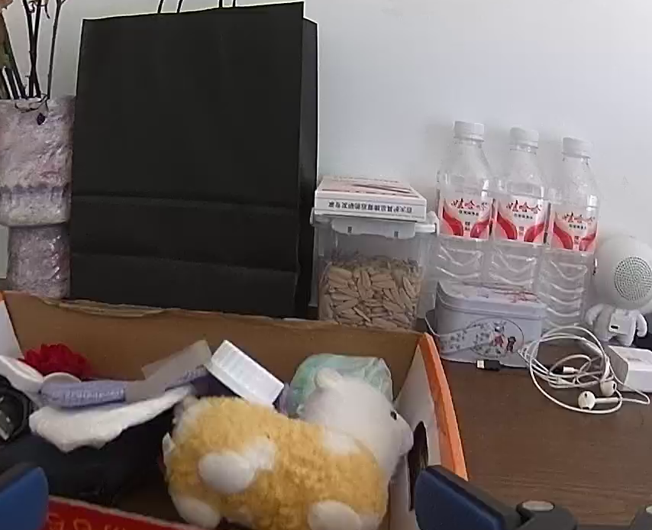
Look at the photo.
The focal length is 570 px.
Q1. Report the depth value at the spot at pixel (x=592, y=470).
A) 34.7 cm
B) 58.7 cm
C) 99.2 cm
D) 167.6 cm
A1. A)

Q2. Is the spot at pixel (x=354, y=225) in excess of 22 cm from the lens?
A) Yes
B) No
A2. A)

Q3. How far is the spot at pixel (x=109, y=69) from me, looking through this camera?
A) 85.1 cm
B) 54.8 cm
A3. B)

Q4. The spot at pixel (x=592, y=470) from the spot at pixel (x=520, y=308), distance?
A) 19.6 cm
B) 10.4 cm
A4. A)

